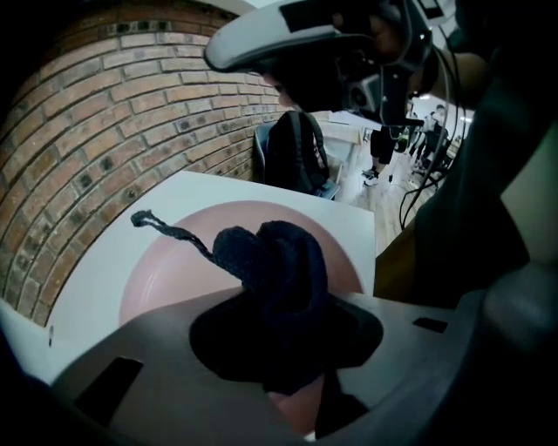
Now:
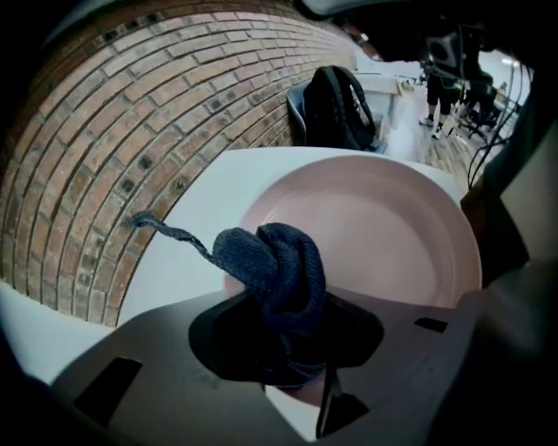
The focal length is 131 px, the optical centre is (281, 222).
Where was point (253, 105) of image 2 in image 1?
[220, 133]
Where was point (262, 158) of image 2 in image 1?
[207, 184]
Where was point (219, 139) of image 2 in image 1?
[179, 158]
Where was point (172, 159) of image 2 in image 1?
[131, 167]
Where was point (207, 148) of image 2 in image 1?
[166, 164]
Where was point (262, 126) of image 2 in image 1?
[225, 154]
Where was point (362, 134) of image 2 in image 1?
[316, 175]
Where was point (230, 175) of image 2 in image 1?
[176, 195]
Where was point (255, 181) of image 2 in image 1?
[193, 205]
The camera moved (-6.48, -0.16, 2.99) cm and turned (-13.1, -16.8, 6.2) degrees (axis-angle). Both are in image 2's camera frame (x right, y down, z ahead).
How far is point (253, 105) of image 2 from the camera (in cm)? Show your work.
Same point in image 1: (220, 133)
Lens distortion: too large to triangulate
Estimated depth: about 43.4 cm
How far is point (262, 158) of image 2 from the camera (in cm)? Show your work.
Same point in image 1: (207, 184)
Lens distortion: too large to triangulate
Estimated depth: about 28.8 cm
